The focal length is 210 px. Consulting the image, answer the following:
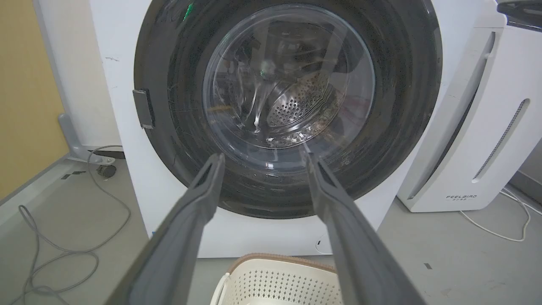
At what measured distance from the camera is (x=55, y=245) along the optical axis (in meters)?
0.586

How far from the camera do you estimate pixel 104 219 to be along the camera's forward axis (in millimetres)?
681

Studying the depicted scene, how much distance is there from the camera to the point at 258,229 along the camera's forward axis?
0.517 meters

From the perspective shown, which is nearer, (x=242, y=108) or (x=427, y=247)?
(x=242, y=108)

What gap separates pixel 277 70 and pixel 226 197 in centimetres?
26.3

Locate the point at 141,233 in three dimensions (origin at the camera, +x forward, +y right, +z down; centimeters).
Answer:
(64.7, -40.1, 27.4)

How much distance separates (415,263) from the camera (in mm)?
630

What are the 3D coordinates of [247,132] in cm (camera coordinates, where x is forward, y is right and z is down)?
(42.9, -4.2, -3.1)

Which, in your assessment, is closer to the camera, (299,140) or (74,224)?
(299,140)

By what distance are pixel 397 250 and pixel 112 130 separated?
1220 mm

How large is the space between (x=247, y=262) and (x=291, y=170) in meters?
0.222

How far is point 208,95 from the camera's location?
0.369 meters

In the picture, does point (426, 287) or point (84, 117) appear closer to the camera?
point (426, 287)

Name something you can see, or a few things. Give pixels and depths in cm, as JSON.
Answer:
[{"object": "door", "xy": [402, 106], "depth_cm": 34.7}, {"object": "white FEELAIR appliance", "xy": [478, 127], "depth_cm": 59.8}]

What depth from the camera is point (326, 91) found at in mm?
408

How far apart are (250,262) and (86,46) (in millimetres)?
920

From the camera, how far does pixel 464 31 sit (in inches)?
12.71

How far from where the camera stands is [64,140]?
824mm
